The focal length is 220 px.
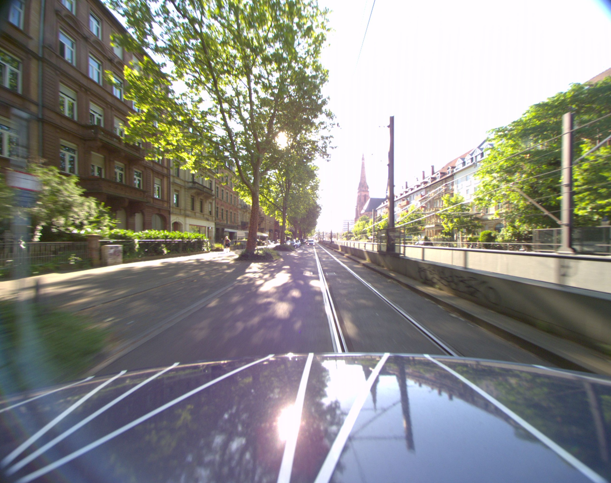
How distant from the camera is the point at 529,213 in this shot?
912 inches

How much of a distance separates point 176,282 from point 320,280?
529 centimetres

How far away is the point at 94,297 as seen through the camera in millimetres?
6164

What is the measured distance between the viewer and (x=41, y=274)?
8624 millimetres

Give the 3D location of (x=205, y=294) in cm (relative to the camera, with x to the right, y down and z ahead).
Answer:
(-307, 162, 698)

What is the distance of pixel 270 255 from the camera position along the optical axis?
16.6 m

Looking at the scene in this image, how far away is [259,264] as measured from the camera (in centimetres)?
1509

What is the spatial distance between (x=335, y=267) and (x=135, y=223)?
1948 centimetres

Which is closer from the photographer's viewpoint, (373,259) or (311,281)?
(311,281)

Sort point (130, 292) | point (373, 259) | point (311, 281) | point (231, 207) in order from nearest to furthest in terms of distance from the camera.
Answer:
point (130, 292) < point (311, 281) < point (373, 259) < point (231, 207)

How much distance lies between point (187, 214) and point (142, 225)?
7.66 meters

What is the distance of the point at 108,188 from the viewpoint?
16.8m

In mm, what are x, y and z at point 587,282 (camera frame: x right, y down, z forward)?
(11597, 1672, 8893)

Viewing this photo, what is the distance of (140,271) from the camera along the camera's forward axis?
10.7 meters

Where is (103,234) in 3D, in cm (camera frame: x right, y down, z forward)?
(-1025, -35, 1170)

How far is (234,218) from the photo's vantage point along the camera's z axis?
47.6 metres

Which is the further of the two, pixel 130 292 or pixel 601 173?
pixel 601 173

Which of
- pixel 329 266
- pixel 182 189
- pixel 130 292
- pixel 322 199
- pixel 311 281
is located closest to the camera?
pixel 130 292

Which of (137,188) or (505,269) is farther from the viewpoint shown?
(137,188)

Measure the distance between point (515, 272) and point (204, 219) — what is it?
3423 cm

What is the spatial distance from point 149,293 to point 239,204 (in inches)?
1790

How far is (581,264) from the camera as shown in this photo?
9.11m

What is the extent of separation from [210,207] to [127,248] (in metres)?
25.0
